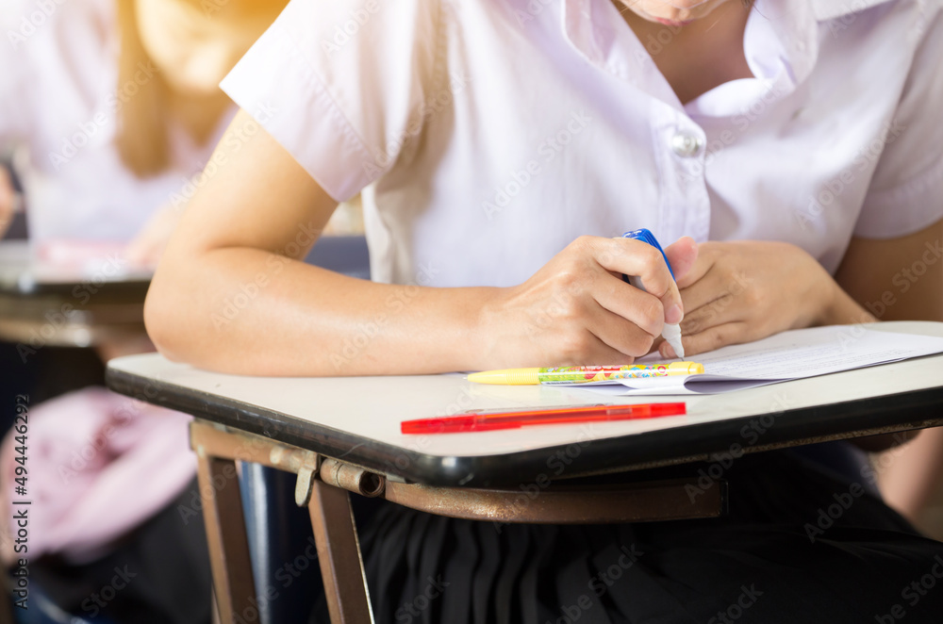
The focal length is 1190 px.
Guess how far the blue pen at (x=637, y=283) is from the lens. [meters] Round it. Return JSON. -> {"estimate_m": 0.67}
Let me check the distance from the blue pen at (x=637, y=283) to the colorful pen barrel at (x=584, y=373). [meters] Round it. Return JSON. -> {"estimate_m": 0.07}
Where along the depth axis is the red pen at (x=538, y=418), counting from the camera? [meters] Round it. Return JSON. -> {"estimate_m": 0.55}
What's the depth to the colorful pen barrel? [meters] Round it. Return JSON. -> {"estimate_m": 0.63}
